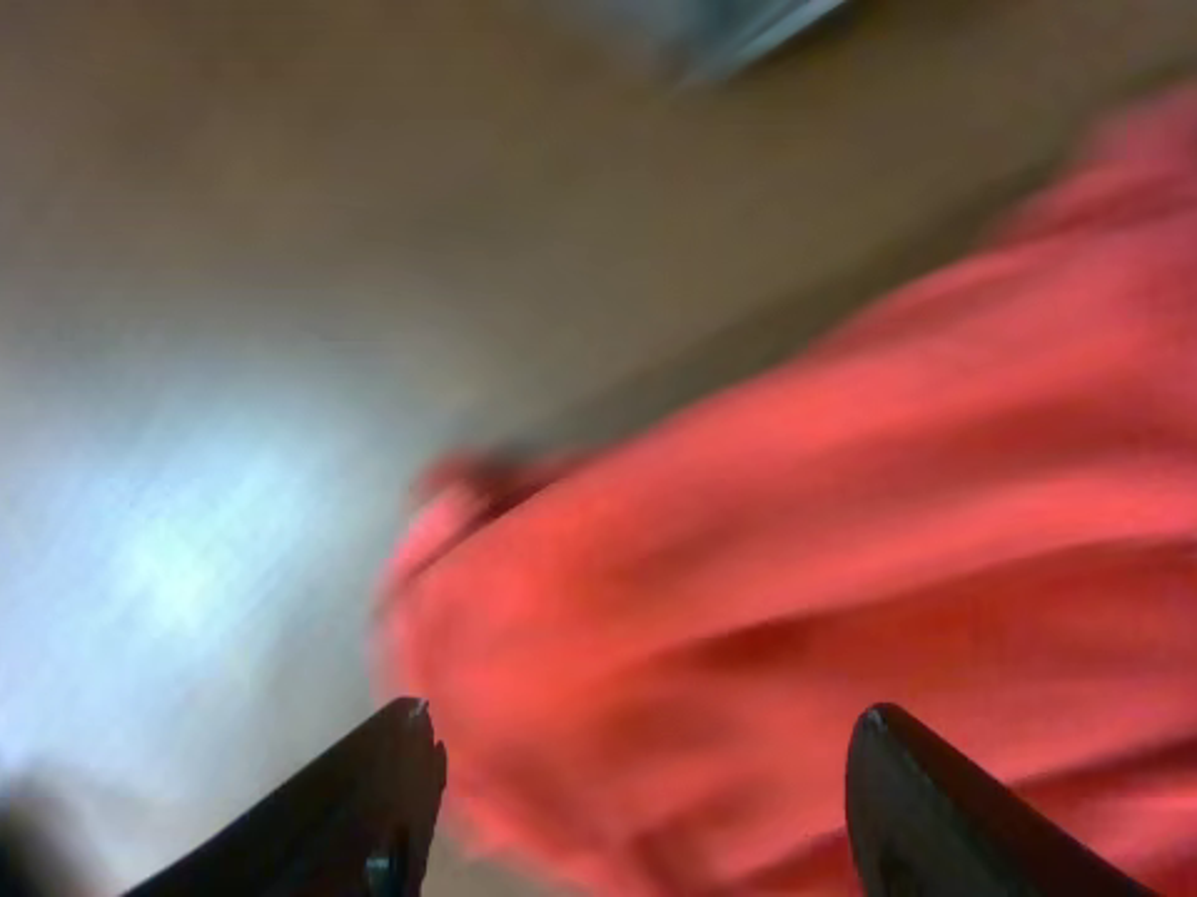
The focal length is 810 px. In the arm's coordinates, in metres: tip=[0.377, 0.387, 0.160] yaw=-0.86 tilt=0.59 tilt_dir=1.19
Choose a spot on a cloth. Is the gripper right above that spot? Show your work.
Cloth: pixel (916, 524)
Going straight down, the gripper lands at: (795, 610)
Gap right in the picture ≈ 0.034 m
Gap up in the picture ≈ 0.025 m
Picture right, in the arm's axes = (cos(yaw), sin(yaw)) = (cos(-0.86), sin(-0.86)) = (0.652, -0.758)
Picture up, in the arm's axes = (-sin(yaw), cos(yaw)) = (0.758, 0.652)
Move = gap right × picture right + gap up × picture up = 0.034 × (0.652, -0.758) + 0.025 × (0.758, 0.652) = (0.041, -0.009) m
New position = tip + move = (0.377, 0.387) + (0.041, -0.009) = (0.418, 0.378) m
Distance to move = √(0.041² + (-0.009)²) = 0.042 m
Lined up (within 0.02 m)? 0.042 ≥ 0.02, so no
